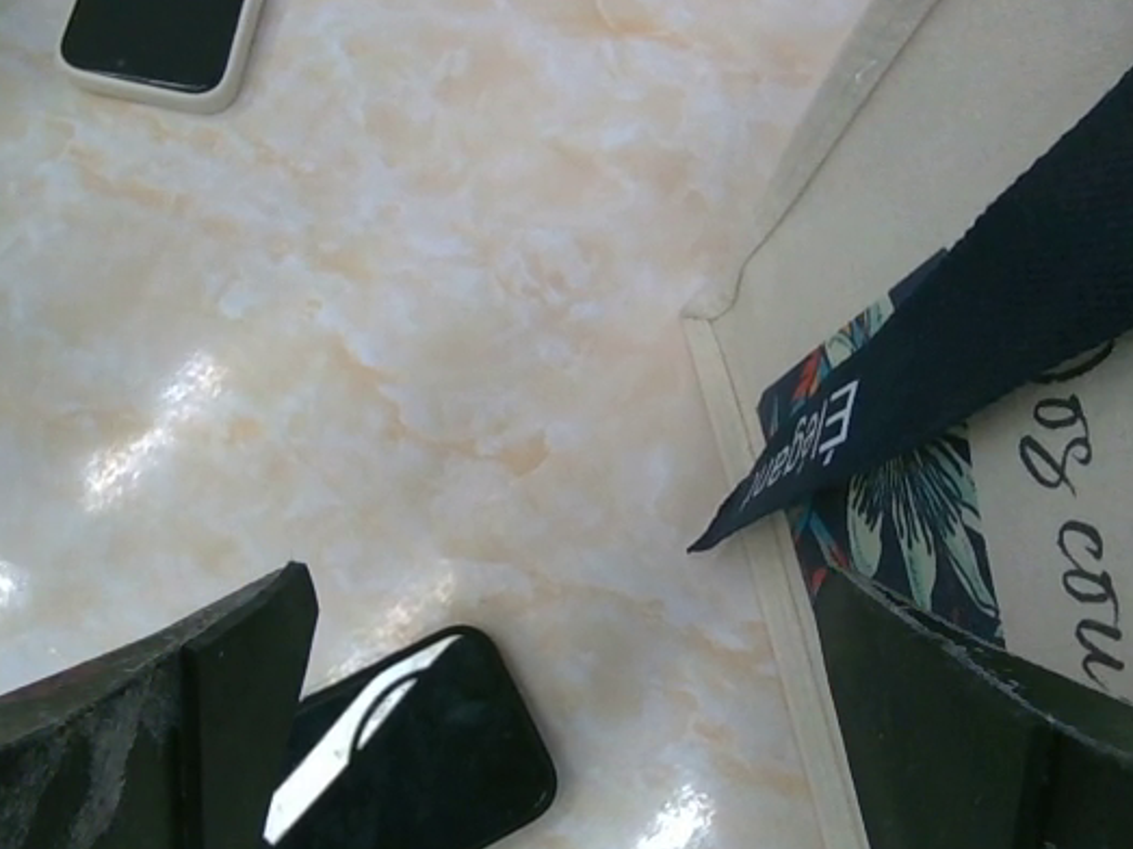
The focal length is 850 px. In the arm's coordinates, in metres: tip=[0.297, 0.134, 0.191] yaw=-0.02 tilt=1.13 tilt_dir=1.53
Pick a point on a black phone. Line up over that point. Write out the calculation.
Black phone: pixel (161, 24)
Where the gripper would land: (545, 651)
Gap right in the picture ≈ -0.168 m
Gap up in the picture ≈ 0.258 m
Picture right, in the arm's axes = (cos(yaw), sin(yaw)) = (cos(-0.02), sin(-0.02)) = (1.000, -0.020)
Picture up, in the arm's axes = (-sin(yaw), cos(yaw)) = (0.020, 1.000)
Move = gap right × picture right + gap up × picture up = -0.168 × (1.000, -0.020) + 0.258 × (0.020, 1.000) = (-0.163, 0.261) m
New position = tip + move = (0.297, 0.134) + (-0.163, 0.261) = (0.134, 0.395) m
Distance to move = √((-0.163)² + 0.261²) = 0.308 m
Lined up already (within 0.02 m)? 0.308 ≥ 0.02, so no
